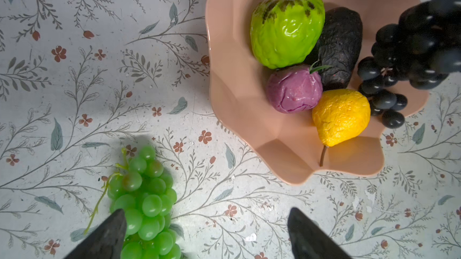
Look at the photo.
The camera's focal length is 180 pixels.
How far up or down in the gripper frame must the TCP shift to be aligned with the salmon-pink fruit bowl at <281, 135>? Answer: Down by 3 cm.
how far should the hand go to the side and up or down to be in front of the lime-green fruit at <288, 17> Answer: Right by 8 cm, up by 9 cm.
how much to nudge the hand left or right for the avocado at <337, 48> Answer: Right by 14 cm.
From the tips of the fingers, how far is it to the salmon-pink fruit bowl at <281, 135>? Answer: 16 cm.
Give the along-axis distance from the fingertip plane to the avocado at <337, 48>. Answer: 14 cm.
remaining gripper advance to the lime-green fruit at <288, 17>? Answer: 12 cm.
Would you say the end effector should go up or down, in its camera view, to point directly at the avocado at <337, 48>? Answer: Up.
